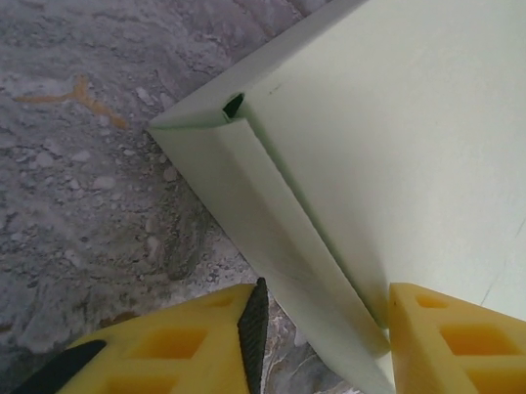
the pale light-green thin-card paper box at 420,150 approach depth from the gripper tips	2.4 cm
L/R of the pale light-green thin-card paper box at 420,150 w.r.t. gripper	Right
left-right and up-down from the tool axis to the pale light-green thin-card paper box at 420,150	Right by 2.6 cm and up by 3.0 cm
